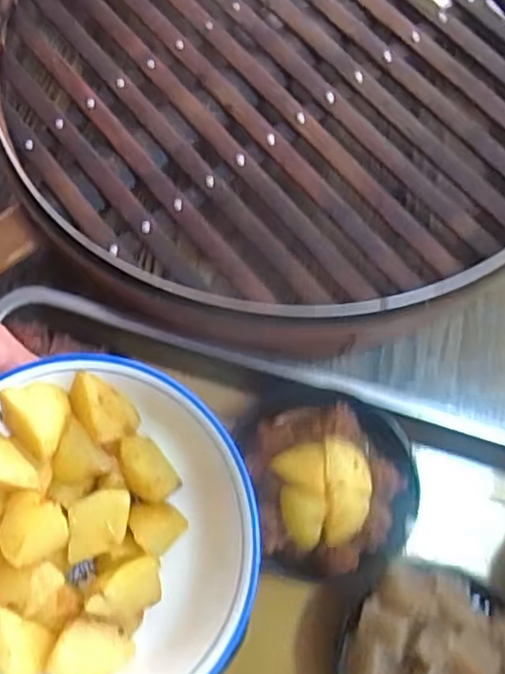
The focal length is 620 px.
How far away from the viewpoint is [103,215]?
0.48 meters

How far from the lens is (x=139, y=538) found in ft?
0.97

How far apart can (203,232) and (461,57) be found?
0.28 m

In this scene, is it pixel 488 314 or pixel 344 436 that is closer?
pixel 344 436

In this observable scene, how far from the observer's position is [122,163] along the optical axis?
0.50m

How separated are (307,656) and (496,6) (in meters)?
0.56

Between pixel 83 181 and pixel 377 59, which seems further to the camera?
pixel 377 59

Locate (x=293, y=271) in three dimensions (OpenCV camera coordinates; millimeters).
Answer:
(28, -55, 507)

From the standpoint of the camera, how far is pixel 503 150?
0.54m

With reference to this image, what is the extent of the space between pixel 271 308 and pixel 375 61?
0.860 feet

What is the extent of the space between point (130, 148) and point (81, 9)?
0.562ft

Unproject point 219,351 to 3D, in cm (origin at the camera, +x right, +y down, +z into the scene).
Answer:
(-3.0, 0.9, 48.5)

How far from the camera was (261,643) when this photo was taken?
49.1 centimetres

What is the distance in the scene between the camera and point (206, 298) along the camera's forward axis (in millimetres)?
434

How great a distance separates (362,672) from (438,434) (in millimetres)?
173

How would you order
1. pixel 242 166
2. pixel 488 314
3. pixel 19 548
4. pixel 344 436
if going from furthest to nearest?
pixel 488 314
pixel 242 166
pixel 344 436
pixel 19 548

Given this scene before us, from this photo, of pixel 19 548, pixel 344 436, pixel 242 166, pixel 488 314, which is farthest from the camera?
pixel 488 314

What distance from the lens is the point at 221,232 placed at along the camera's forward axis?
0.50 meters

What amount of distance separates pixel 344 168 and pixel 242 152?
0.09m

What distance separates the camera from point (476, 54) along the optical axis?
1.843 ft

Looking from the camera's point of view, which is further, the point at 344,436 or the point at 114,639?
the point at 344,436

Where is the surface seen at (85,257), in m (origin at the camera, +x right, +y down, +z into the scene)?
(-0.125, -0.060, 0.436)

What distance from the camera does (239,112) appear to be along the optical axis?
51.3 cm
